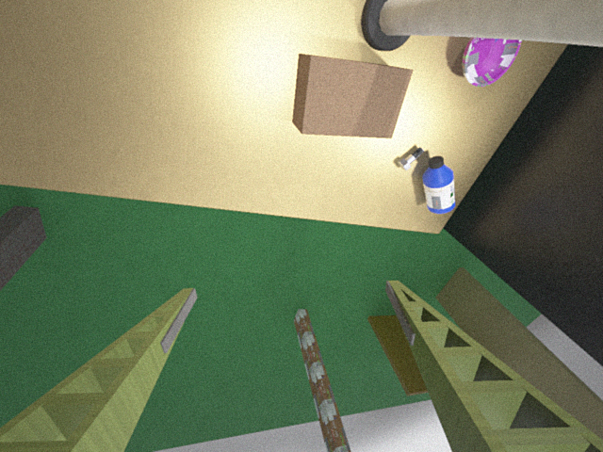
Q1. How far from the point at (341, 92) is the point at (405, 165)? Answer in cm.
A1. approximately 24.4 centimeters

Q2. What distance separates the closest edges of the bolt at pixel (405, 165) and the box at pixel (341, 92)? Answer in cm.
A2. approximately 10.1 centimeters

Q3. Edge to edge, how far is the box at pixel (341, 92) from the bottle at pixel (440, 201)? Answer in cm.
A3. approximately 15.2 centimeters

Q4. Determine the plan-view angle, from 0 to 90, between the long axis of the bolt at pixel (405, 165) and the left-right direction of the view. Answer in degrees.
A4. approximately 41 deg

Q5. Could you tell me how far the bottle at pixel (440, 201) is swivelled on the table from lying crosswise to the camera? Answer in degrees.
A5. approximately 65 deg

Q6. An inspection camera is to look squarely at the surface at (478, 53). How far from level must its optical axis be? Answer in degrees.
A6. approximately 90 deg

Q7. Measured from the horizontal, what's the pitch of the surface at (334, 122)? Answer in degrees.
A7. approximately 0 deg

